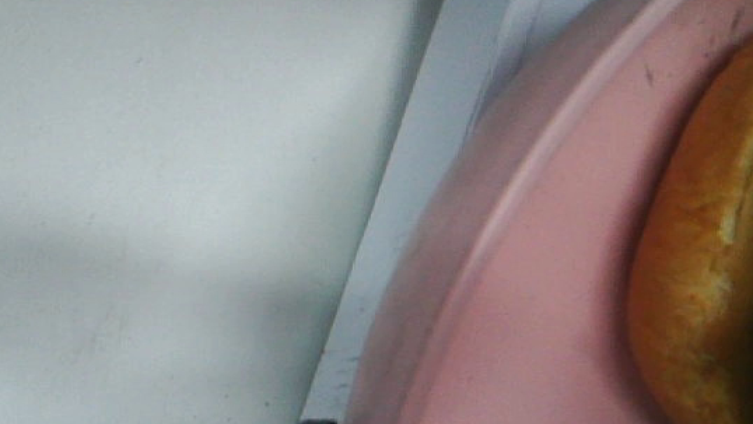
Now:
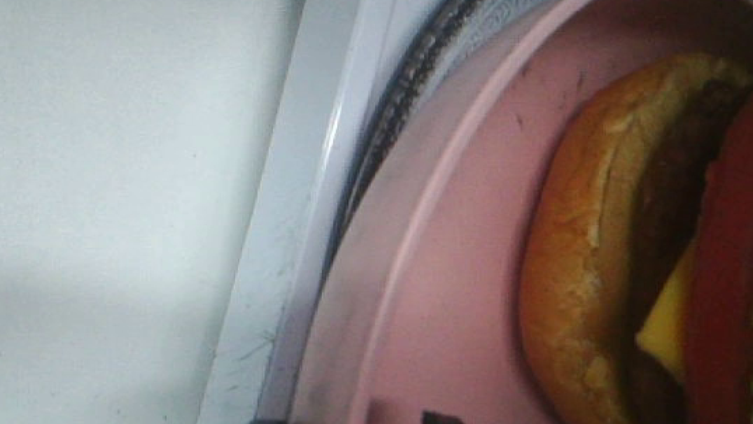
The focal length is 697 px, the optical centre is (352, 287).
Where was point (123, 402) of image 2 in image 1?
[233, 388]
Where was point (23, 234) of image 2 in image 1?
[158, 227]
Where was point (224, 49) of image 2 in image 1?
[353, 56]
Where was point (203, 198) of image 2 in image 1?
[320, 199]
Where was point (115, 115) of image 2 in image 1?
[249, 118]
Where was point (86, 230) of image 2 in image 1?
[213, 226]
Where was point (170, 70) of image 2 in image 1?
[301, 76]
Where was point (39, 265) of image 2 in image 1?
[170, 257]
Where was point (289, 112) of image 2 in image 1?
[416, 126]
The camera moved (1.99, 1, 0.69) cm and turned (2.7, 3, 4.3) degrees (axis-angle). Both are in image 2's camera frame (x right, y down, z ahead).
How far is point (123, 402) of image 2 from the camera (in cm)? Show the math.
In image 1: (233, 388)
Lens distortion: small
With the camera's turn undone = (233, 388) rotated by (-2.7, -3, -4.3) degrees = (203, 433)
Shift in x = 203 - 123 = 80 px
Pixels from centre = 203 - 352 = -149 px
Depth = (focal length * move right - pixels from centre * move ahead) / shift = (697 * 1.99 - (-149) * 0.69) / 80 = (1387.03 - (-102.81)) / 80 = 1489.84 / 80 = 18.6 cm
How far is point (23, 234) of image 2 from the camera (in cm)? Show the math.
In image 1: (158, 227)
Lens distortion: small
With the camera's turn undone = (158, 227) rotated by (-2.7, -3, -4.3) degrees = (116, 276)
Shift in x = 116 - 23 = 93 px
Pixels from centre = 116 - 352 = -236 px
Depth = (focal length * move right - pixels from centre * move ahead) / shift = (697 * 1.99 - (-236) * 0.69) / 93 = (1387.03 - (-162.84)) / 93 = 1549.87 / 93 = 16.7 cm
